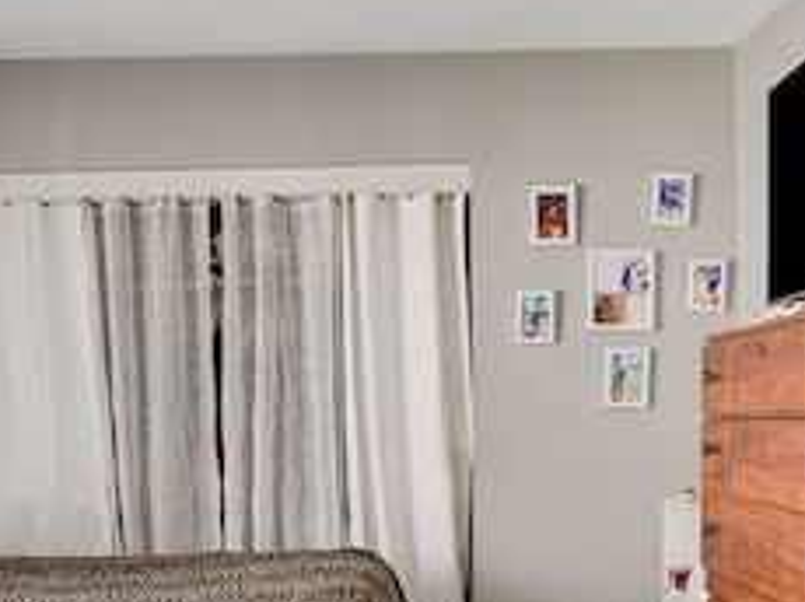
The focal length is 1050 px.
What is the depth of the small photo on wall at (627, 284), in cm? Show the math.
Endpoints: (623, 248), (623, 330)
Actual size ≈ 29.0 cm
Apparent size = 330 − 248 = 82 px
Distance from the camera = focal length × actual size / apparent size = 1050 × 29.0 / 82 = 371.3 cm
